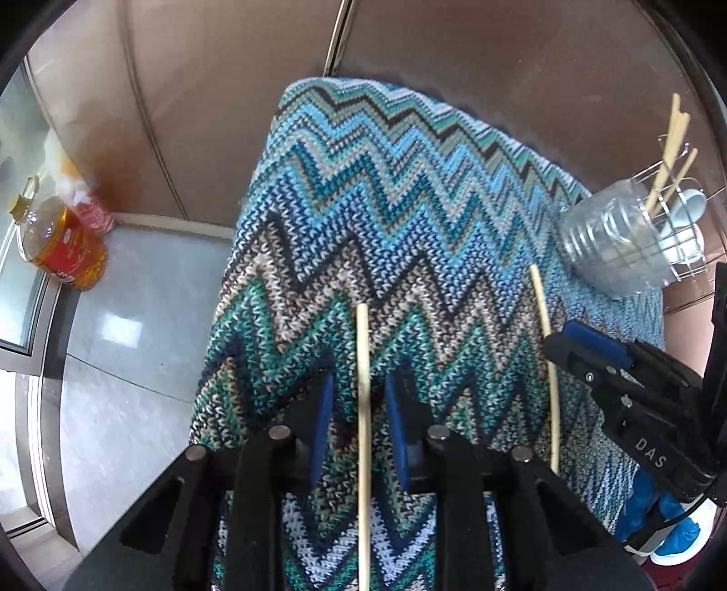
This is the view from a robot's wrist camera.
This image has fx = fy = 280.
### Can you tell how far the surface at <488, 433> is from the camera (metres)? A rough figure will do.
0.14 metres

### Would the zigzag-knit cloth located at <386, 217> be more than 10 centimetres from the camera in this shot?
yes

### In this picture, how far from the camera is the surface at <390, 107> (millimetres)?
193 millimetres

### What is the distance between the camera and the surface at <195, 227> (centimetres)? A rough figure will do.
54 centimetres

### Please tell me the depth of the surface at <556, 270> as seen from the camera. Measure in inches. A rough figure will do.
8 inches

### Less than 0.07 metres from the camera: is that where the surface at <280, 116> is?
no

